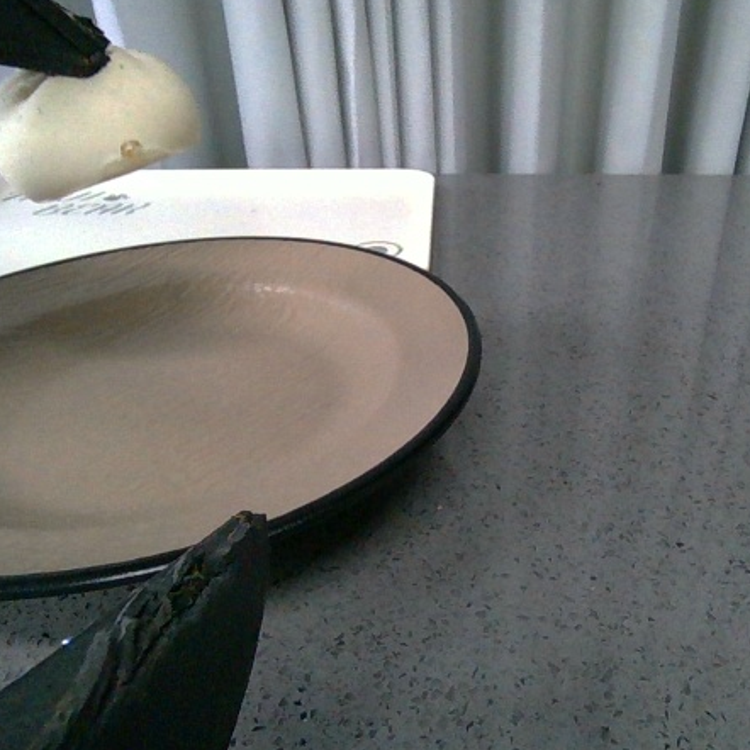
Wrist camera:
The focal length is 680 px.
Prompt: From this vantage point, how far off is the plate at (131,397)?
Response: 0.276 meters

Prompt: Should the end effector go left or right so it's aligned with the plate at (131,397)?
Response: left

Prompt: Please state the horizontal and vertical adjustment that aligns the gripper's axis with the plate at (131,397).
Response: left: 0.149 meters and down: 0.075 meters

